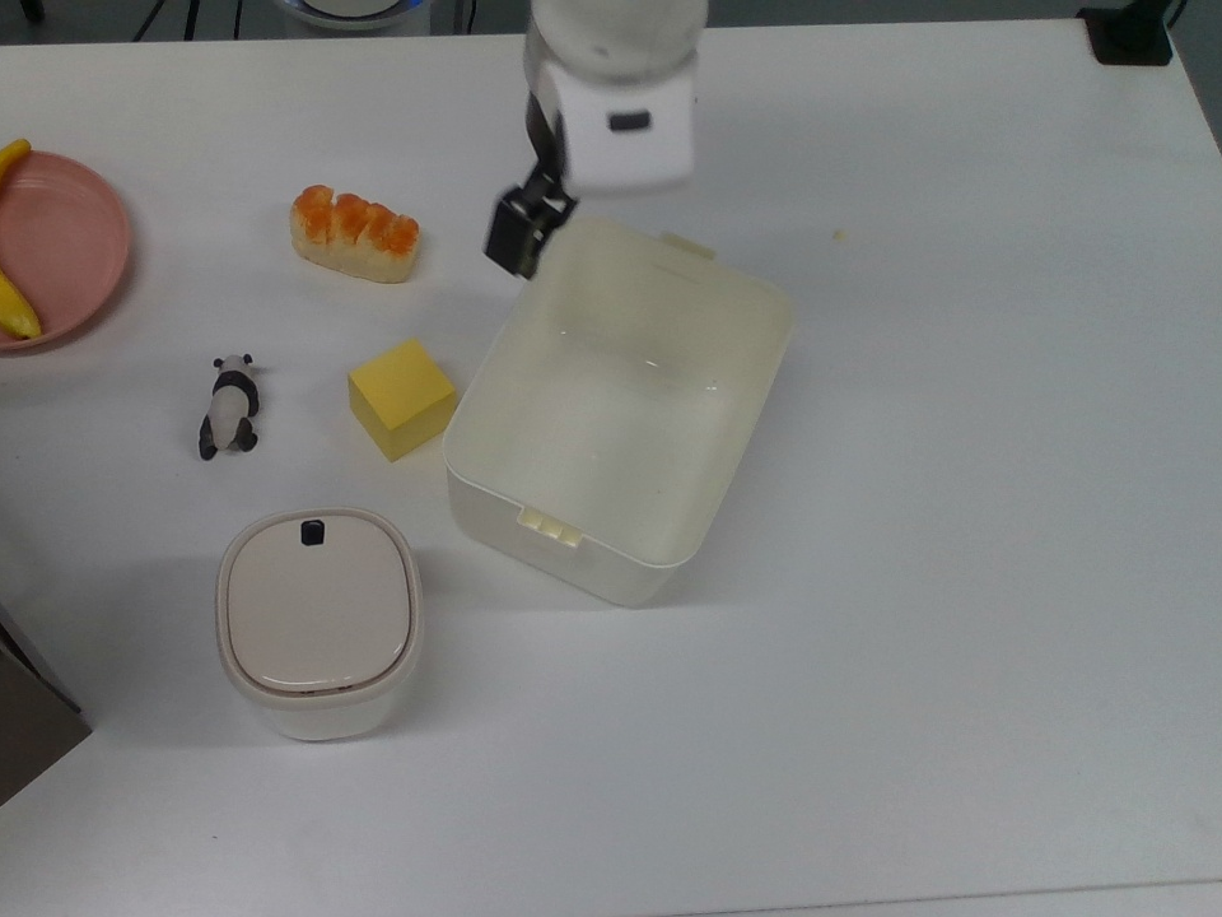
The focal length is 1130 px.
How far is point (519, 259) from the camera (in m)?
0.69
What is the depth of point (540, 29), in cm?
56.2
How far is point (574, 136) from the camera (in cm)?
56.4
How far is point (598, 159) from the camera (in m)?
0.56
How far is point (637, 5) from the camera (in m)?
0.51
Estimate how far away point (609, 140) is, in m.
0.56
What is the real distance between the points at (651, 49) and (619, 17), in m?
0.03
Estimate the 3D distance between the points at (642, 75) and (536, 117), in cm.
9.1
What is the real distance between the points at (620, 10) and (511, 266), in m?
0.21
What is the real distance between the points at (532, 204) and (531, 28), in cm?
11.6
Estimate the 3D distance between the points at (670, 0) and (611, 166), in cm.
8.5
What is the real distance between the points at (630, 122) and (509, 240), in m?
0.14
